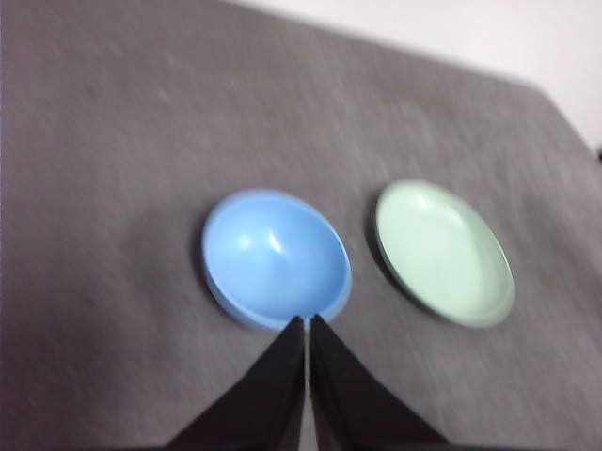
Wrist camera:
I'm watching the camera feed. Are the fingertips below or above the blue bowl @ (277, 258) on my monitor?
Below.
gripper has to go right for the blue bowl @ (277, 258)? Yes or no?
No.
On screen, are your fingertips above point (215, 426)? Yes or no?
Yes.
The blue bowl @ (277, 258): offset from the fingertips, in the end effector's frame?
3.2 centimetres to the left, 10.6 centimetres down, 27.6 centimetres forward.
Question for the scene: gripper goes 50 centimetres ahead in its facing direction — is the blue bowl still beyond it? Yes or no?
No.
